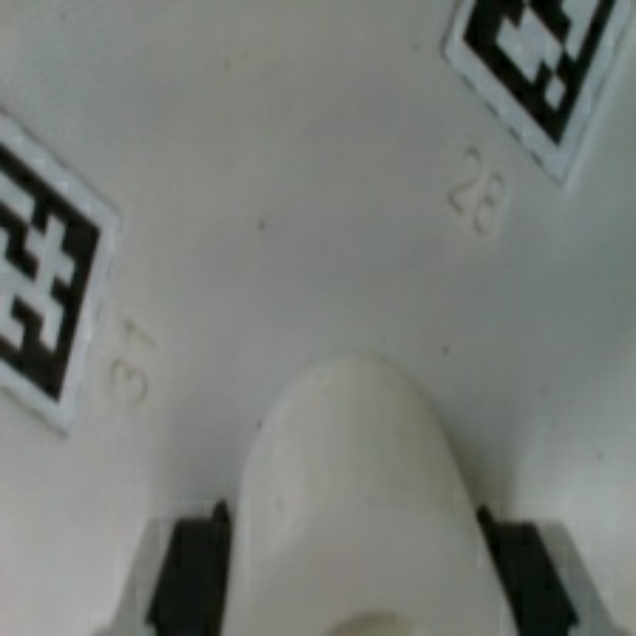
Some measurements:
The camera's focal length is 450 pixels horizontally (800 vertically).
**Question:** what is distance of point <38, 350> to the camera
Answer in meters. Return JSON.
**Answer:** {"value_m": 0.076}

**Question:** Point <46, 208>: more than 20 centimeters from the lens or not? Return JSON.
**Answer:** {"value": false}

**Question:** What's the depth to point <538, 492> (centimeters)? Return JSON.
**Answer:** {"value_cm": 8.3}

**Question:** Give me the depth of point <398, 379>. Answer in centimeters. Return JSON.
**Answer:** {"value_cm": 7.7}

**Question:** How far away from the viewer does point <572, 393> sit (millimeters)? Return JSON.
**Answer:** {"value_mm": 80}

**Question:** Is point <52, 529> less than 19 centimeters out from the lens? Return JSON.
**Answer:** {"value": true}

